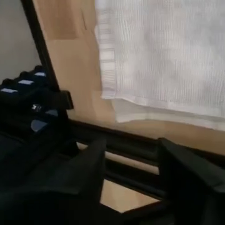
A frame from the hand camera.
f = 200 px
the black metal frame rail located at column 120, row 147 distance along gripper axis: 0.112 meters
